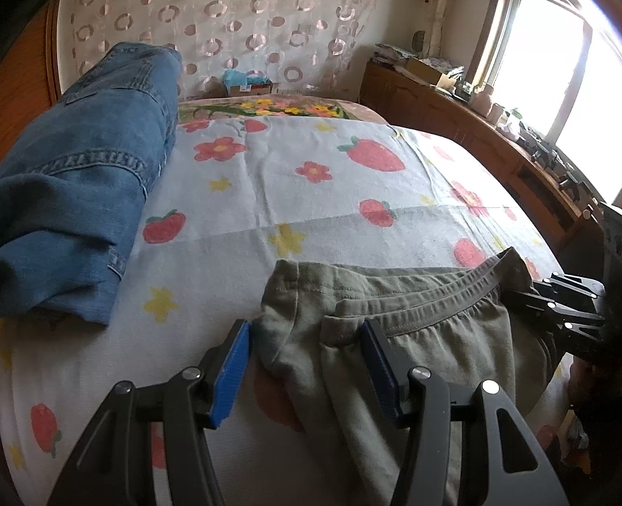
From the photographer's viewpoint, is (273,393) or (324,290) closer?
(273,393)

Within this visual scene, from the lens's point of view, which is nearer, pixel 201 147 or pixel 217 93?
pixel 201 147

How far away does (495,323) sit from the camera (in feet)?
0.458

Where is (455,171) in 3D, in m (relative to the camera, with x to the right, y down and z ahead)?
(0.214, -0.123, 0.306)

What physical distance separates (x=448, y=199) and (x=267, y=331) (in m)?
0.244

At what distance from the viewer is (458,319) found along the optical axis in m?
0.138

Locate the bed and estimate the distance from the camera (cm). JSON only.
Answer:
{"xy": [309, 188], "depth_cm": 20.4}

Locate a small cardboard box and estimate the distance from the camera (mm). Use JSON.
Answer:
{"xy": [249, 88], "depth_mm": 1379}

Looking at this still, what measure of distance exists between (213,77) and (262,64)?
37.4 centimetres

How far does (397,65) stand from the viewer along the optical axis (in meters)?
1.401

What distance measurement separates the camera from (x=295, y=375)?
0.335ft

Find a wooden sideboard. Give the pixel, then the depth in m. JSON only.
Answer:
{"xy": [470, 132], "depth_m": 1.072}

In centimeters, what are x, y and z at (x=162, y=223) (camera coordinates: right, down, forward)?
(-10.8, -2.3, 15.6)

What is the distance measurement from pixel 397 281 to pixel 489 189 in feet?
0.977

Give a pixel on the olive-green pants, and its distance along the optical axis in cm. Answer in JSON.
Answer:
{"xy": [410, 337], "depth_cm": 12.7}

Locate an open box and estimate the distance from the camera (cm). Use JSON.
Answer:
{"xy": [428, 73], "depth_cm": 121.9}

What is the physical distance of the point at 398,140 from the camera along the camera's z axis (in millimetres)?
320

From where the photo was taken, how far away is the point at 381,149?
287mm

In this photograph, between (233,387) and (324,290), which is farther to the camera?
(324,290)

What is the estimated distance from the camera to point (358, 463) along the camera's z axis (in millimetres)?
76

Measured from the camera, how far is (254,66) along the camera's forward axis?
4.618ft

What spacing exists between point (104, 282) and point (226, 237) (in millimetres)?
85
